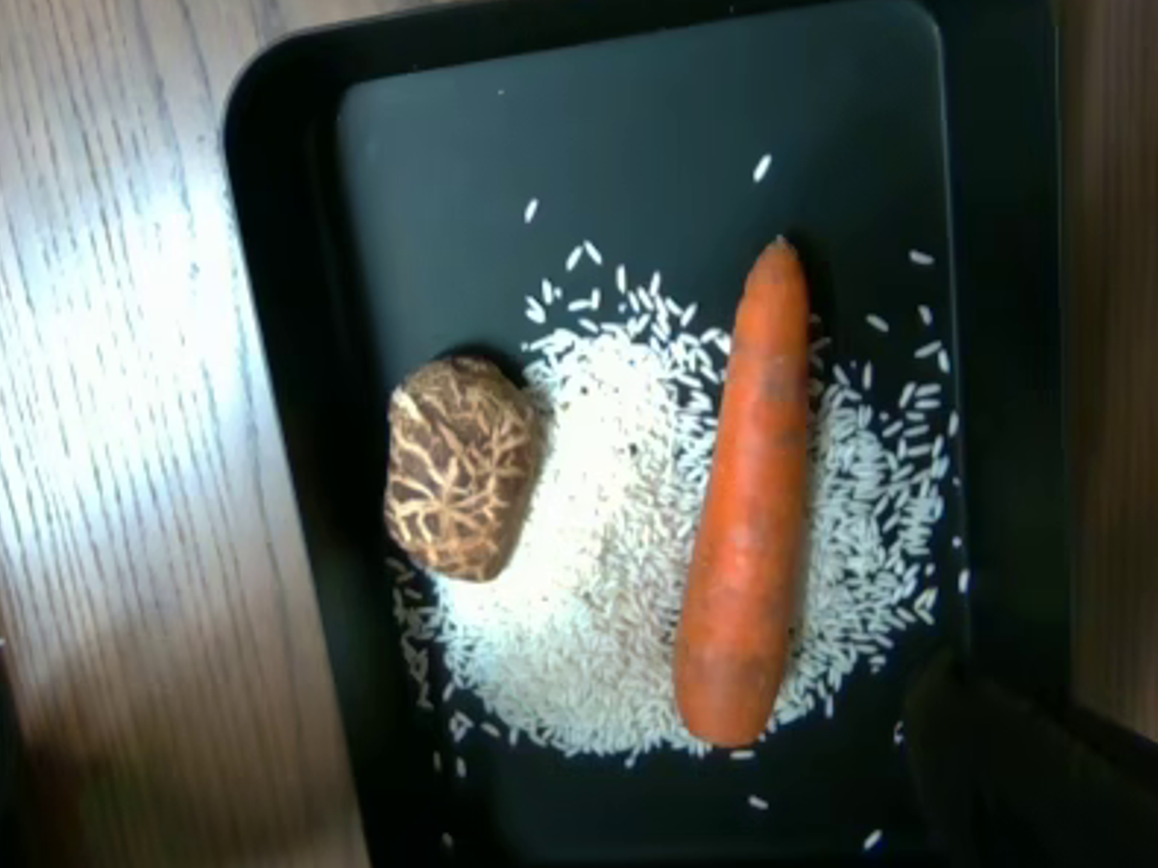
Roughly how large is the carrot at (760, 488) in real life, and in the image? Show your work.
True size ≈ 12.9 cm
Edge pixels: (716, 742), (800, 268)
Apparent size = √((800 - 716)² + (742 - 268)²) = 481 px
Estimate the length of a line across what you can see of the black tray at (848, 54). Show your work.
True size ≈ 18.8 cm
Edge pixels: (302, 514), (1058, 379)
Apparent size = √((1058 - 302)² + (514 - 379)²) = 768 px
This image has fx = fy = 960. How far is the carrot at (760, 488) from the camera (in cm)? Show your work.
Distance = focal length × true size / apparent size = 960 × 12.9 / 481 = 25.7 cm
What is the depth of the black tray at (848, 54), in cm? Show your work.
Distance = focal length × true size / apparent size = 960 × 18.8 / 768 = 23.5 cm
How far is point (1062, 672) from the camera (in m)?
0.233
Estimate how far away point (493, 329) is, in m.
0.266
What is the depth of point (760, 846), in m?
0.295
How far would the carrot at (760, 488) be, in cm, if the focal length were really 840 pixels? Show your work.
Distance = focal length × true size / apparent size = 840 × 12.9 / 481 = 22.5 cm
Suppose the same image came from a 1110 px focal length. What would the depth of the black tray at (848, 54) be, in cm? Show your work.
Distance = focal length × true size / apparent size = 1110 × 18.8 / 768 = 27.2 cm
